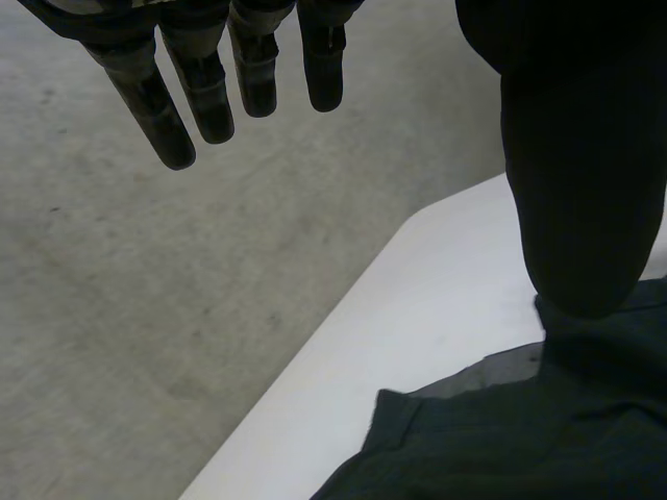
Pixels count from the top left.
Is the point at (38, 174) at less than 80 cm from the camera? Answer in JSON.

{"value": true}

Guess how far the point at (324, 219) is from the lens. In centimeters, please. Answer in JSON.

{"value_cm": 84.3}

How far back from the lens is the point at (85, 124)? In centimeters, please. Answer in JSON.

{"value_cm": 63.2}

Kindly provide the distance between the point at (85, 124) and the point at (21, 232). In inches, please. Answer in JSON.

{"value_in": 7.6}

